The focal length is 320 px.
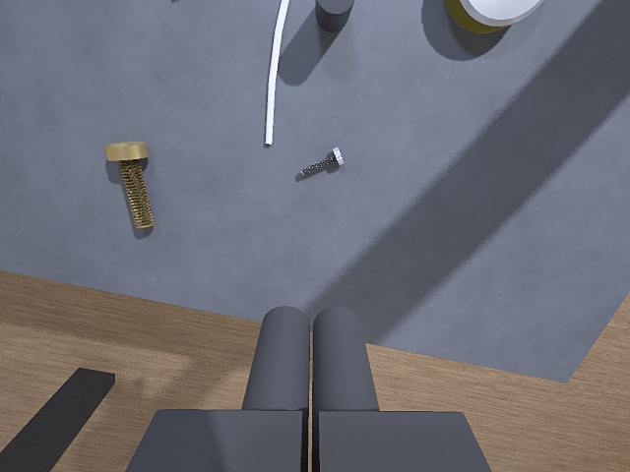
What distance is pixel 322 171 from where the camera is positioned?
1.158 feet

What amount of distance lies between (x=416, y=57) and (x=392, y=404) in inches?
70.58

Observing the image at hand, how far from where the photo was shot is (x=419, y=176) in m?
0.355

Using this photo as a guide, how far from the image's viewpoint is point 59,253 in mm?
388

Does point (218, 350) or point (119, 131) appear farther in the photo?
point (218, 350)

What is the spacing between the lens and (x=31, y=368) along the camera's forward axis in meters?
1.627

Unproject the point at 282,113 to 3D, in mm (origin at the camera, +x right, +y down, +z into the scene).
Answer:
(-34, -126, 331)

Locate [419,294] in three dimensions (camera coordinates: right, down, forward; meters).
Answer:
(0.133, 0.074, 0.409)

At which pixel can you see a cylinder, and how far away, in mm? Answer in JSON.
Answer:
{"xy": [333, 14], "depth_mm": 248}

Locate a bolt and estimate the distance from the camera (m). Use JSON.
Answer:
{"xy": [324, 162], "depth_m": 0.337}

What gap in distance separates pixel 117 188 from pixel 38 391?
2.001 m

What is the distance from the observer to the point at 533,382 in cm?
165.8

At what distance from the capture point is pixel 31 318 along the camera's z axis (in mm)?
1518

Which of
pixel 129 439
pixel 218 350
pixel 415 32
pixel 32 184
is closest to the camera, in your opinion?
pixel 415 32

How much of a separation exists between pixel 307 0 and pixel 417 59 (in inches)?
4.62

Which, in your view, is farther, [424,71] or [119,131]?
[119,131]

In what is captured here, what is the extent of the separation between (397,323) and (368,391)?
1.270 feet

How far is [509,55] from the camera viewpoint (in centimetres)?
31.2

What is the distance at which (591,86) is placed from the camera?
1.056ft
